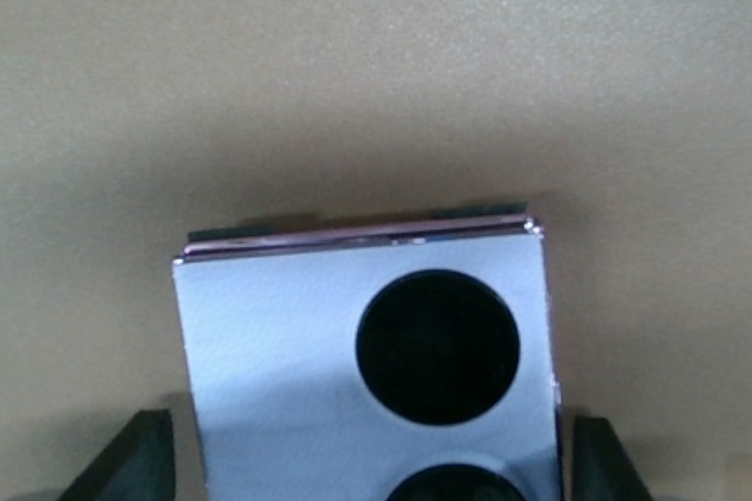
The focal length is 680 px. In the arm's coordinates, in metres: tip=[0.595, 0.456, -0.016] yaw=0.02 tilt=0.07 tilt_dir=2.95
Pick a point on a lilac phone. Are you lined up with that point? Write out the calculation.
Lilac phone: pixel (377, 417)
Spot straight below the gripper: (378, 428)
Gap right in the image ~ 0.003 m
Gap up in the image ~ 0.015 m
Image right, in the arm's axes = (cos(yaw), sin(yaw)) = (cos(0.02), sin(0.02)) = (1.000, 0.020)
Image up, in the arm's axes = (-sin(yaw), cos(yaw)) = (-0.020, 1.000)
Move = gap right * image right + gap up * image up = 0.003 * (1.000, 0.020) + 0.015 * (-0.020, 1.000) = (0.003, 0.015) m
Target = tip + move = (0.595, 0.456) + (0.003, 0.015) = (0.598, 0.471) m
Length of the move = sqrt(0.003**2 + 0.015**2) = 0.015 m
Lined up (within 0.02 m)? 0.015 < 0.02, so yes
